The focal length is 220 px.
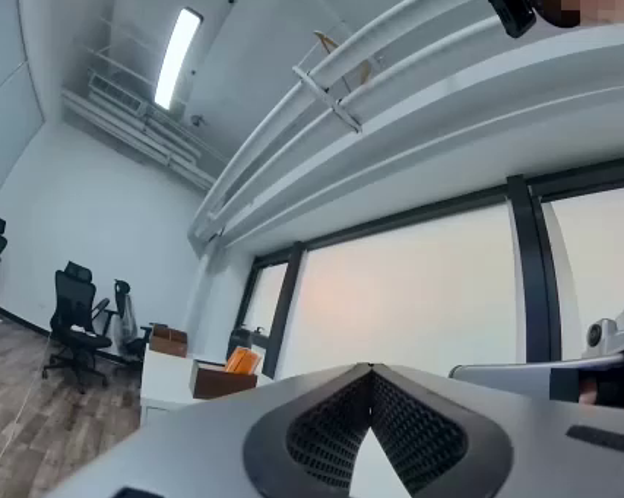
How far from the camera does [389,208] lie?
1219 millimetres

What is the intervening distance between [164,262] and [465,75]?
3.836 m

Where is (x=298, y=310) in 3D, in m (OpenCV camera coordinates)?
(-0.116, 0.496, 1.783)

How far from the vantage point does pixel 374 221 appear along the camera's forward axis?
1372 millimetres

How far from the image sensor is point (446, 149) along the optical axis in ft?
2.472

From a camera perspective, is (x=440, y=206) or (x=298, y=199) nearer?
(x=440, y=206)

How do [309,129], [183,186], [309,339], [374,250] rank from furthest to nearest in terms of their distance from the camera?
[183,186] > [309,339] > [374,250] > [309,129]

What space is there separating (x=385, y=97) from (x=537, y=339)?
113.1cm

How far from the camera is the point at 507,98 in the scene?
23.33 inches

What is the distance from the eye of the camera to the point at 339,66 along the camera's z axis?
2.530 ft

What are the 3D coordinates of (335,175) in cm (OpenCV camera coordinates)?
(14.4, -49.0, 143.7)

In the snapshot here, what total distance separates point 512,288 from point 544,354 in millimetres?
295

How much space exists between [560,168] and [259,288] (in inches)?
106.82

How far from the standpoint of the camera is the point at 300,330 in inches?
65.49

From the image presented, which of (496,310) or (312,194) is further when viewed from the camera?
(312,194)

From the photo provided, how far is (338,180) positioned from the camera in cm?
140.1

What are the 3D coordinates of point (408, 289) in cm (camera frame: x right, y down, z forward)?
(49.3, 21.6, 105.4)

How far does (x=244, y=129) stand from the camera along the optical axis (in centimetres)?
286.4

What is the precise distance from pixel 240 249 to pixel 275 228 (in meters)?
0.969

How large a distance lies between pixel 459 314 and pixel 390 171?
743mm

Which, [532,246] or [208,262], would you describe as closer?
[532,246]

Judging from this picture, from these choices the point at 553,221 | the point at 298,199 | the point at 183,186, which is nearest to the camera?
the point at 553,221

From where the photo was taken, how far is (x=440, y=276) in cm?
92.8
